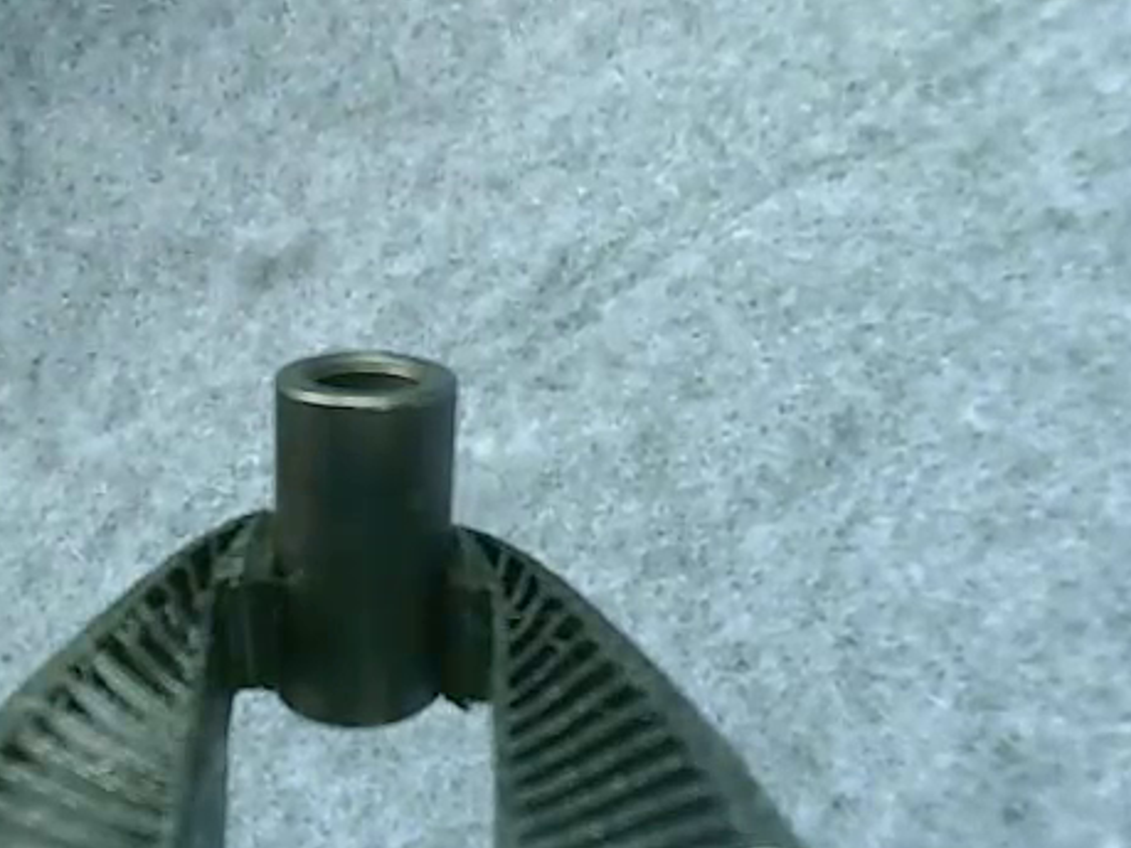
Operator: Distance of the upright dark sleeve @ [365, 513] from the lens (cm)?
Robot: 10.4
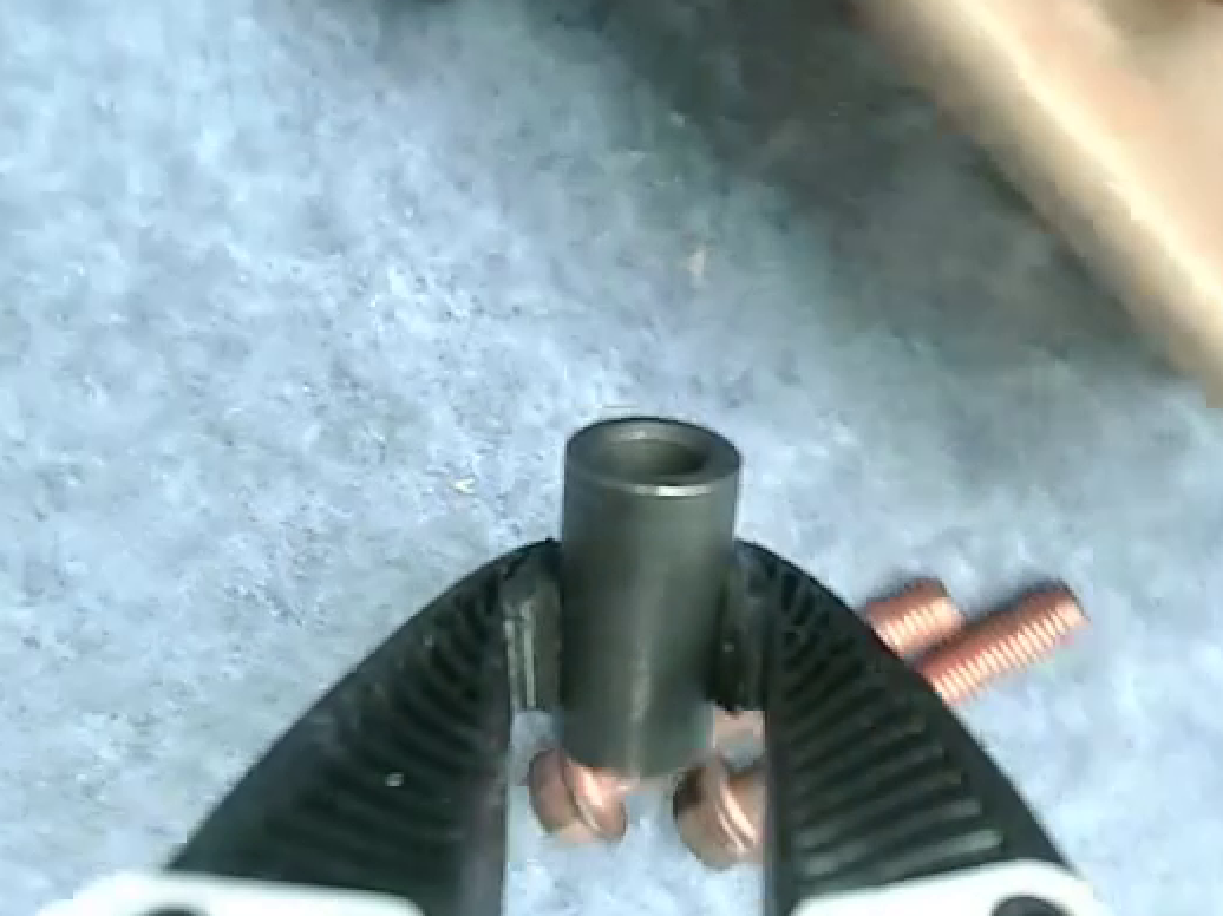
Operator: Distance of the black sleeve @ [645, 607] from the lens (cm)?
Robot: 10.9
